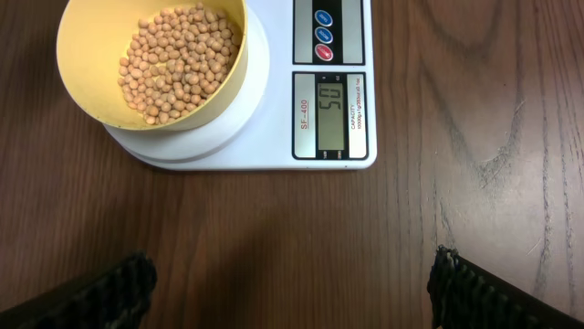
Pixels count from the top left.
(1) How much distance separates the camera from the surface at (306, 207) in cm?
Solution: 22.1
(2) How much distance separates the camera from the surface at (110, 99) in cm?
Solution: 19.5
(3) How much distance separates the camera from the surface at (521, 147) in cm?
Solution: 21.3
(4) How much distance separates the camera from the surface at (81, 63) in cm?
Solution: 18.7
